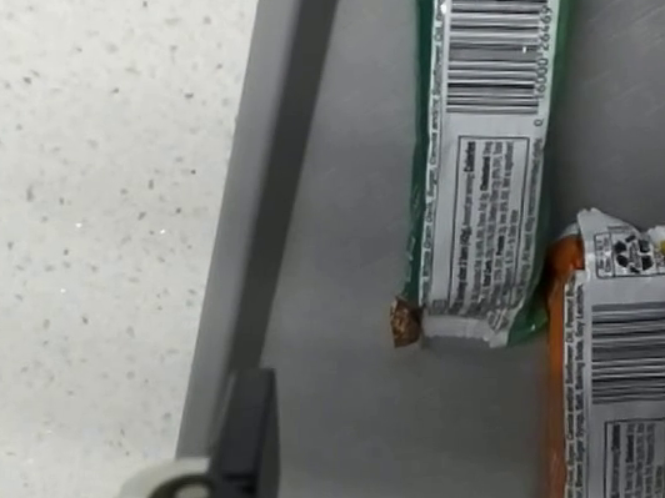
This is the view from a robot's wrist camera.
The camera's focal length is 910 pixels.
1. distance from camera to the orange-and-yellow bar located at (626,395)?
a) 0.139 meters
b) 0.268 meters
b)
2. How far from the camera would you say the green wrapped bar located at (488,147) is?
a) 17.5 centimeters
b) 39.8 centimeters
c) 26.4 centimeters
c)
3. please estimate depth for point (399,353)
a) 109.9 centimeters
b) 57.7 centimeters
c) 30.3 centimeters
c)
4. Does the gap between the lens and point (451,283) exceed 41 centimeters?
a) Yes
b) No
b)
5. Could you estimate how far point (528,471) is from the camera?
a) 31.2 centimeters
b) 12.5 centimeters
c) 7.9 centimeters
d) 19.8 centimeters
a)
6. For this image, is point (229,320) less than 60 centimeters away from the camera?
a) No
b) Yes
b)
